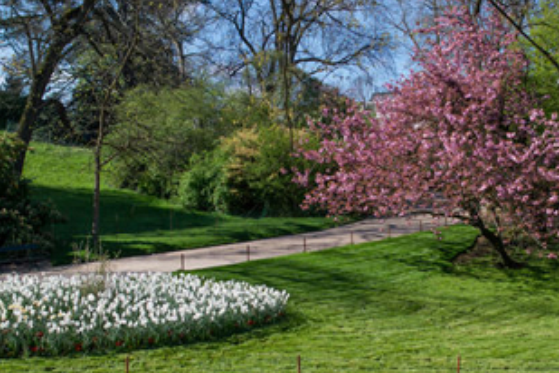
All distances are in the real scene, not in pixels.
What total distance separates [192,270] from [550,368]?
1137 centimetres

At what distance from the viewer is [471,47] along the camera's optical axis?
83.9ft

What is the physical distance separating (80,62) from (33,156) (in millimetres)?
21953

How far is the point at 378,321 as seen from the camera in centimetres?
1867

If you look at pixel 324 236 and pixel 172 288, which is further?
pixel 324 236

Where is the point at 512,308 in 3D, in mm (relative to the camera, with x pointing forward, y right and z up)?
(20387, 6068, -3163)

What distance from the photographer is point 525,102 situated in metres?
25.0

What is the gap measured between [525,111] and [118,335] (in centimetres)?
1546

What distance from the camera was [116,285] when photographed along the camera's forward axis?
56.1 ft

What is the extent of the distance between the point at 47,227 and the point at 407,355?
20713 millimetres

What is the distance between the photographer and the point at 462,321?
19043 millimetres

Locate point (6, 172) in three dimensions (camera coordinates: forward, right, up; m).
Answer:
(27.76, -8.89, 0.39)

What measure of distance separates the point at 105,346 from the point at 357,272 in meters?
10.6

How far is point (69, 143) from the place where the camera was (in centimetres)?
5463

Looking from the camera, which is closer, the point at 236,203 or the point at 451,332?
the point at 451,332

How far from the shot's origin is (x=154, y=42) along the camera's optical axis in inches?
1293

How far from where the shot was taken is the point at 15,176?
2826 cm

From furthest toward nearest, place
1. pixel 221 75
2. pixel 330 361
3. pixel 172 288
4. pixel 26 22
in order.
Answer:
pixel 221 75 → pixel 26 22 → pixel 172 288 → pixel 330 361

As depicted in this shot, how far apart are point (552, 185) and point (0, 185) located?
17.7 meters

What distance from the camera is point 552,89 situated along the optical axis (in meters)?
26.6

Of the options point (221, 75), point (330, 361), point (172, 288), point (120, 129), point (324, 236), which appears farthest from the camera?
point (221, 75)

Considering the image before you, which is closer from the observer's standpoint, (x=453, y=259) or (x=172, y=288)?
(x=172, y=288)

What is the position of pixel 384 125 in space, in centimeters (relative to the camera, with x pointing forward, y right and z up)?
(2570, 335, 192)
